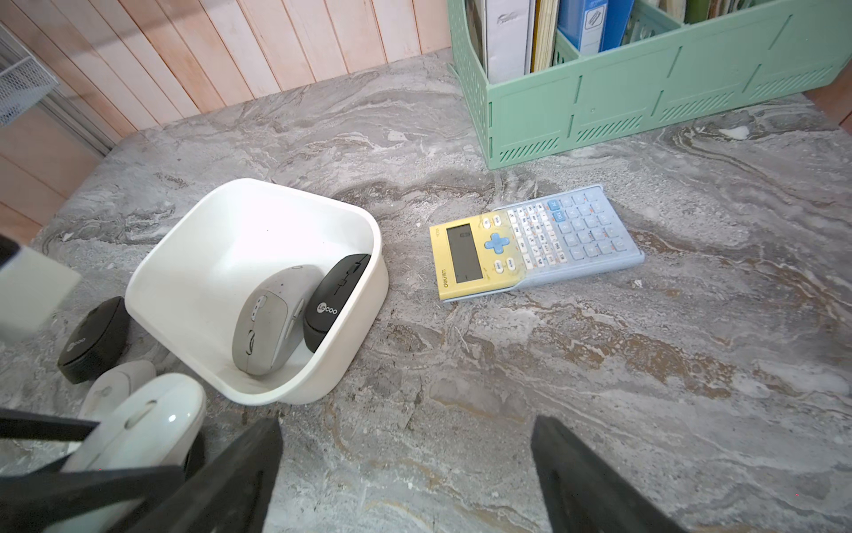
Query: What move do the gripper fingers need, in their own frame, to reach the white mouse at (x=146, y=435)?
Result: 13.9 centimetres left, 5.8 centimetres down and 3.8 centimetres forward.
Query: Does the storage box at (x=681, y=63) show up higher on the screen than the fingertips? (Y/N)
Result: Y.
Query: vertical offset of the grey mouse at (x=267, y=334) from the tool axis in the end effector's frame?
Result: Move 8.2 centimetres down.
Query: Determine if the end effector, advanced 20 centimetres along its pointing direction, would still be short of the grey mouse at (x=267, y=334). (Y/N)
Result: N
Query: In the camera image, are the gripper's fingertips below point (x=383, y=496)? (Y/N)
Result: N.
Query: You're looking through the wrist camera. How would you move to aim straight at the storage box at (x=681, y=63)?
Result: Shift it 24.4 centimetres right and 11.8 centimetres up.
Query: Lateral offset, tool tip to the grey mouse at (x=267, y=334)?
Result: My estimate is 12.6 centimetres left.
